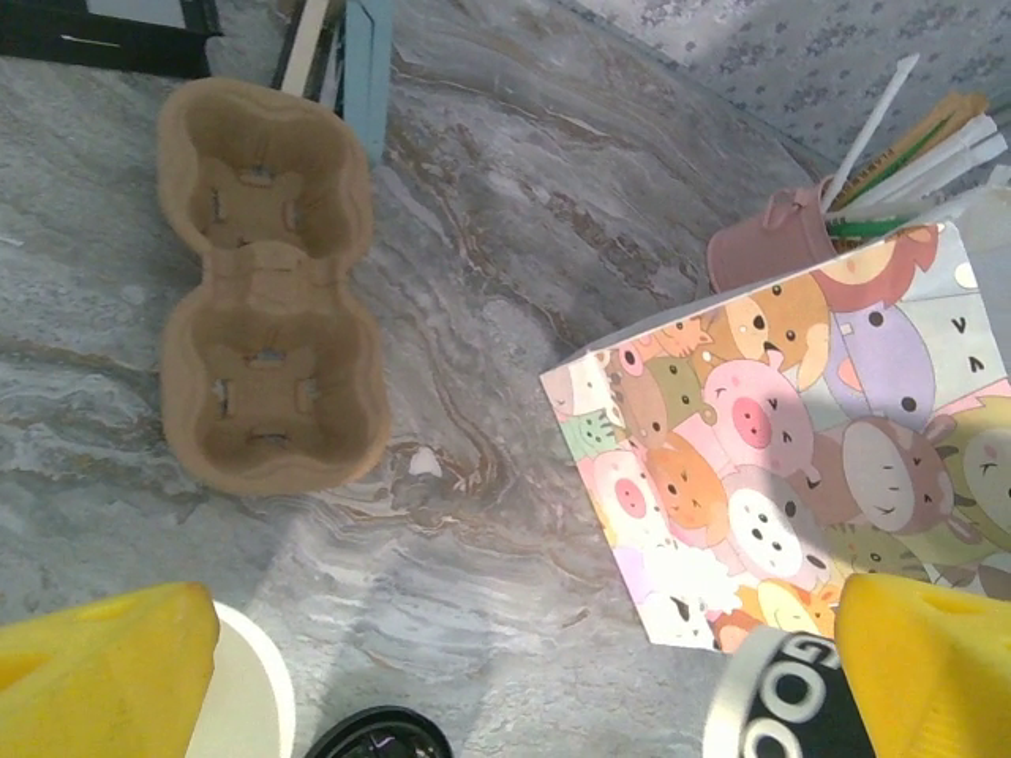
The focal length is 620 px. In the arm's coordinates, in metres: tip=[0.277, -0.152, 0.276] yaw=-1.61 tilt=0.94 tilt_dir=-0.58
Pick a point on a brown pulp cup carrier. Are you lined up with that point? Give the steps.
Brown pulp cup carrier: at (275, 409)
Where the gripper would land if lowered vertically: (214, 590)
Gap right in the image ≈ 0.017 m
Gap up in the image ≈ 0.093 m
Image right, in the arm's axes = (cos(yaw), sin(yaw)) = (cos(-1.61), sin(-1.61)) = (-0.039, -0.999)
Image up, in the arm's axes = (-sin(yaw), cos(yaw)) = (0.999, -0.039)
Move = gap right · image right + gap up · image up = 0.017 · (-0.039, -0.999) + 0.093 · (0.999, -0.039) = (0.092, -0.021) m
Goal = tip + move = (0.277, -0.152) + (0.092, -0.021) = (0.369, -0.173) m
Distance to move = √(0.092² + (-0.021)²) = 0.094 m
Lined up (within 0.02 m)? 0.094 ≥ 0.02, so no
